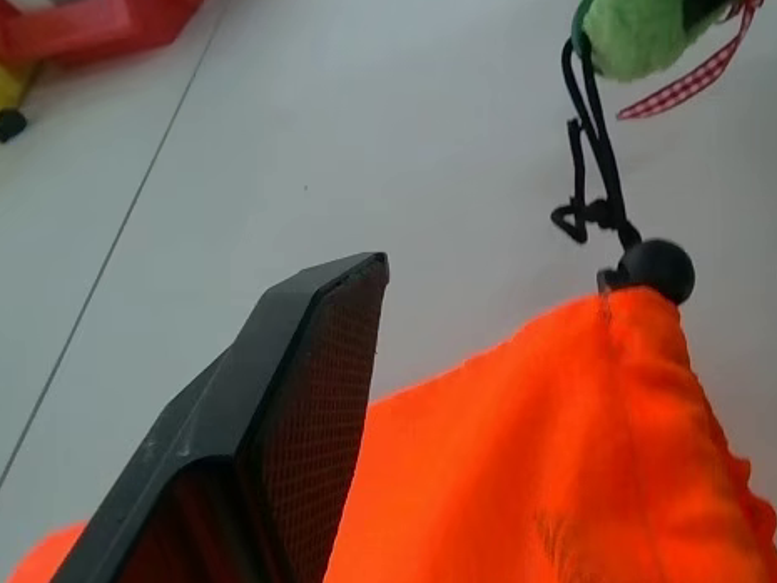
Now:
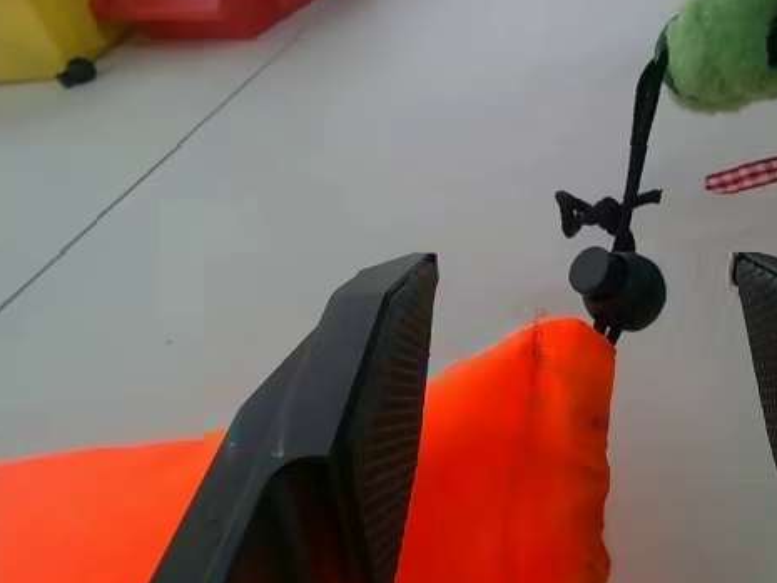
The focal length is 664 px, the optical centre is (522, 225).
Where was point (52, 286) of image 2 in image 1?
[88, 336]
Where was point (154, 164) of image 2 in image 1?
[129, 198]
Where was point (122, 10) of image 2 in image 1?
[28, 50]
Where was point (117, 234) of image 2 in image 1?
[125, 274]
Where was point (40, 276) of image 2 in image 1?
[72, 330]
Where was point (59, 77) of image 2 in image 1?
out of view
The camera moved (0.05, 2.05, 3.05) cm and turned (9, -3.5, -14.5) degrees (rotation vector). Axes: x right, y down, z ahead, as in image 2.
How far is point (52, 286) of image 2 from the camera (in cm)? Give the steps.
Match in image 1: (88, 336)
Lens distortion: small
With the camera's turn undone = (88, 336) rotated by (-9, 3.5, 14.5) degrees = (107, 331)
Disparity in x = 107 - 52 = 55 px
Pixels from centre = 107 - 522 = -415 px
Depth = (focal length * move right - pixels from centre * move ahead) / disparity = (664 * 0.05 - (-415) * 3.05) / 55 = (33.2 - (-1265.75)) / 55 = 1298.95 / 55 = 23.6 cm
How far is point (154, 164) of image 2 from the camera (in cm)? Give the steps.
Match in image 1: (129, 198)
Lens distortion: small
With the camera's turn undone = (129, 198) rotated by (-9, 3.5, 14.5) degrees = (189, 211)
Disparity in y = 211 - 164 = 47 px
Pixels from centre = 211 - 225 = -14 px
Depth = (focal length * move down - pixels from centre * move ahead) / disparity = (664 * 2.05 - (-14) * 3.05) / 47 = (1361.2 - (-42.7)) / 47 = 1403.9 / 47 = 29.9 cm
